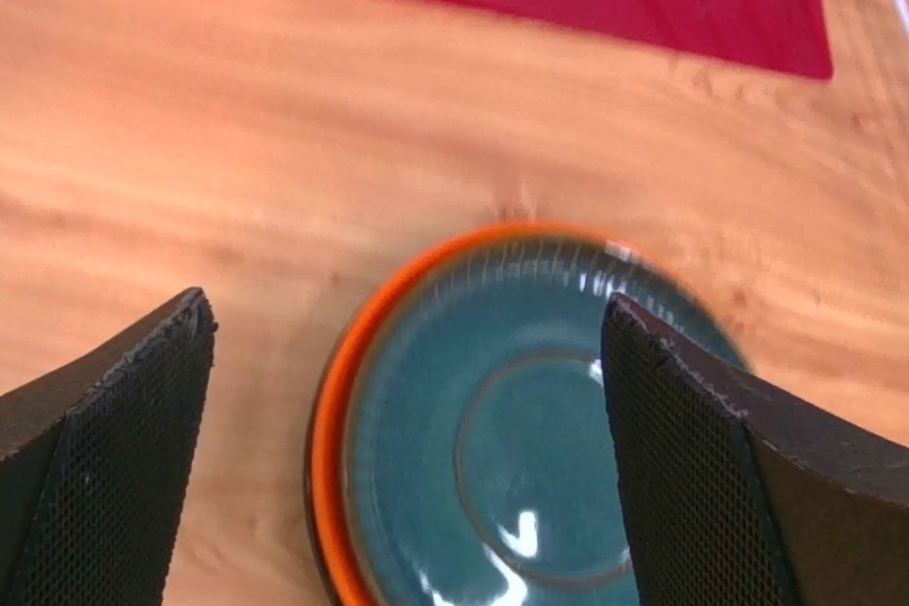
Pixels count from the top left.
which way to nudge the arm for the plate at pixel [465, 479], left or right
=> Right.
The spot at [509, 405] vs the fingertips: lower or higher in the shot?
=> Lower.
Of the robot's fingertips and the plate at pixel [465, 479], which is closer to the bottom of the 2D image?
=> The plate at pixel [465, 479].
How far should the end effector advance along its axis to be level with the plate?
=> 1.8 centimetres.
